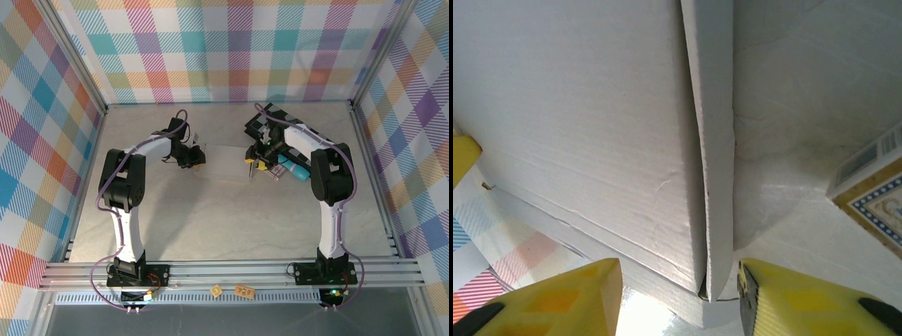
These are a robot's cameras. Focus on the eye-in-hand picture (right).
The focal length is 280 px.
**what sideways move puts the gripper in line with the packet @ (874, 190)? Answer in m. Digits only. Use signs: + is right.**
0.052

